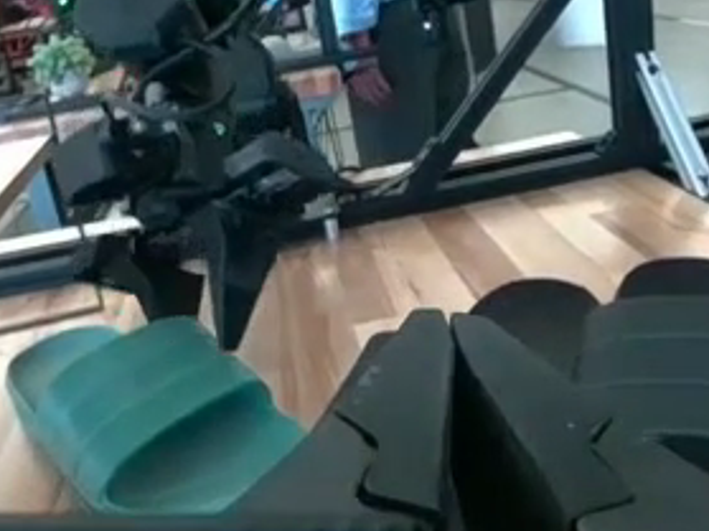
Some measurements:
Question: What is the depth value of point (481, 227) in centimeters? Leave out the unit.
Answer: 71.1

Question: Estimate depth: point (667, 148). Report lengths in centimeters. Leave out the unit.
Answer: 76.5

Question: How far is point (313, 412) from me, looking through this camera in centimeters? Leave out the unit.
Answer: 48.0

Question: Point (491, 473) and point (283, 209): which of them is farther from the lens?
Answer: point (283, 209)

Question: Could you estimate how far point (194, 166) is from the camera in centimeters? Leave out the unit.
Answer: 47.4

